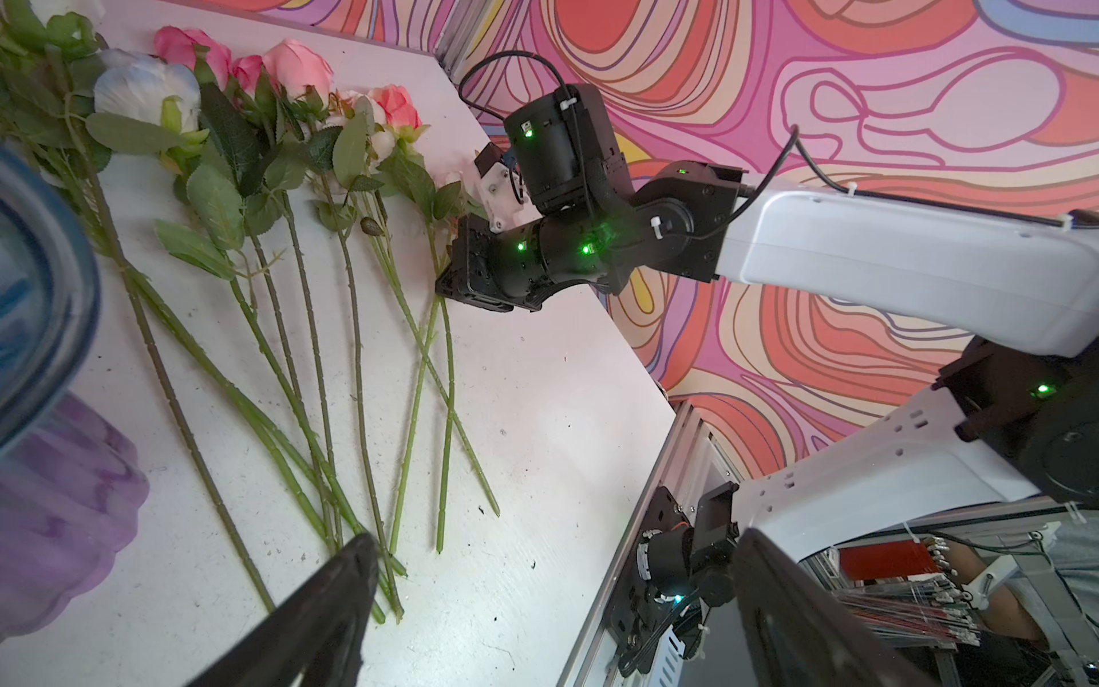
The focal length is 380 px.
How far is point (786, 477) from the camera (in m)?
0.337
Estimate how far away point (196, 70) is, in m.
0.324
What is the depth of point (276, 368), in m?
0.287
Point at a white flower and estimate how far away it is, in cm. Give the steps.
Pixel: (135, 87)
Opposite edges: (142, 121), (157, 60)
Span in the image = √((157 − 142)² + (121 − 60)²) = 63 px
True span ≈ 4.3 cm
Distance = focal length × true span ÷ span in the image = 380 × 4.3 ÷ 63 = 25.9 cm
